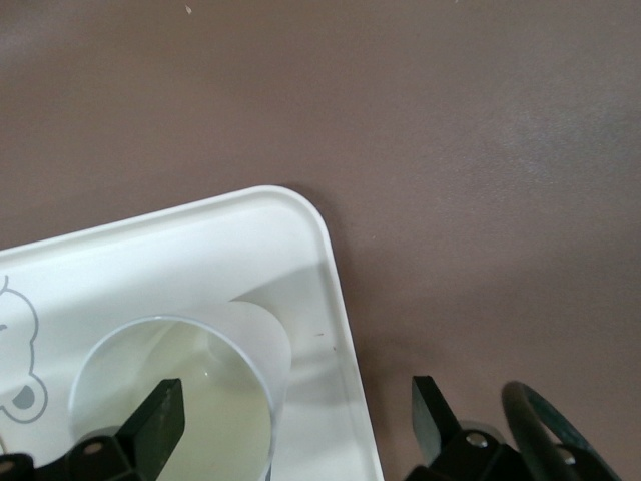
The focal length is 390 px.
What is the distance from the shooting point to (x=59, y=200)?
9.11 inches

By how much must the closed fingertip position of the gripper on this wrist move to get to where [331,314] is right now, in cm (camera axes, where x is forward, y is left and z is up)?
(4.8, -1.5, 2.1)

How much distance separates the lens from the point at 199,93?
0.720 feet

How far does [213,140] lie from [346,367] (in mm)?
146

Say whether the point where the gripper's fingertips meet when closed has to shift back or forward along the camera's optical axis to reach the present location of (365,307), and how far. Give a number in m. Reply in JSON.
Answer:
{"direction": "forward", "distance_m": 0.049}

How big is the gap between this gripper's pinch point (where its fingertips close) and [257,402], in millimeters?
56

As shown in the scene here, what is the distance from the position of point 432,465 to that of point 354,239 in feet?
0.438

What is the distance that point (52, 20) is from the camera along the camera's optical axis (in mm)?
228

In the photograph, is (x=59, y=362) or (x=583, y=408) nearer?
(x=583, y=408)

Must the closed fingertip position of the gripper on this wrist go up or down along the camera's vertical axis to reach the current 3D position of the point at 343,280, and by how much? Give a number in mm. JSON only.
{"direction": "up", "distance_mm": 39}

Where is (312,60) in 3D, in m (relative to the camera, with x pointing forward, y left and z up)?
(0.212, 0.005, 0.099)

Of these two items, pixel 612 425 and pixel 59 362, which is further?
pixel 59 362

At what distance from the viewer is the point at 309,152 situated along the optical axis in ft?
0.700

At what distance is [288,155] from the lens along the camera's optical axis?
215 millimetres

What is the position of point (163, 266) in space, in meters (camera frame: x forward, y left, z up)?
(0.223, 0.092, -0.014)

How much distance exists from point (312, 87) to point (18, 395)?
257mm

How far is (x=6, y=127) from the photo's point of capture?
0.234 metres

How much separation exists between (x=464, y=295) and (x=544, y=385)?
2.48 inches

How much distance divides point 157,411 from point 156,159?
0.148 m

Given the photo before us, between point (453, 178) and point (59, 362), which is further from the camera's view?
point (59, 362)

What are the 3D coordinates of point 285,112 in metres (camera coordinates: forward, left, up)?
(0.214, 0.020, 0.072)

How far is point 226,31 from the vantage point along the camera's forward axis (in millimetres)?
217

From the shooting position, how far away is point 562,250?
0.200 meters

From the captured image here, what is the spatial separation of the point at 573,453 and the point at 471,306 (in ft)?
0.377

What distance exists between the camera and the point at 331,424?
0.214m
